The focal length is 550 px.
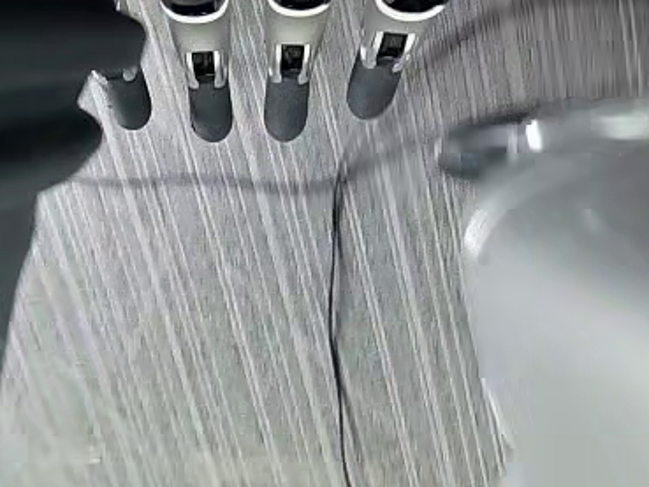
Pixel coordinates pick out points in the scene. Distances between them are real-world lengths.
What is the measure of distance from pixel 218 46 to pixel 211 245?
51.2 centimetres

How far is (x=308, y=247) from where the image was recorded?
2.144ft

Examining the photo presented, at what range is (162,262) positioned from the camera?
676mm

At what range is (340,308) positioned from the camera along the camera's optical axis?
0.678m

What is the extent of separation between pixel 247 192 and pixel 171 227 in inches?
4.23

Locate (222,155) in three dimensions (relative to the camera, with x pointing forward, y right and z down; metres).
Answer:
(0.620, -0.116, -0.100)

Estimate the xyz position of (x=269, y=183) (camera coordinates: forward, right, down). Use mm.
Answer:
(629, -62, -68)

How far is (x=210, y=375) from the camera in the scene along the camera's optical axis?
28.58 inches

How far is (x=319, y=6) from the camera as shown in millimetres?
153

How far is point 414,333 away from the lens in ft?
2.229

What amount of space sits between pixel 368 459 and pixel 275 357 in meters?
0.176

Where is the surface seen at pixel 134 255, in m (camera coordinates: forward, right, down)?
(0.676, -0.239, 0.016)

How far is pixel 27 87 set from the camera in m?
0.055

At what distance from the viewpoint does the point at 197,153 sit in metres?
0.622

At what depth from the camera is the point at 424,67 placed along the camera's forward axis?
571mm
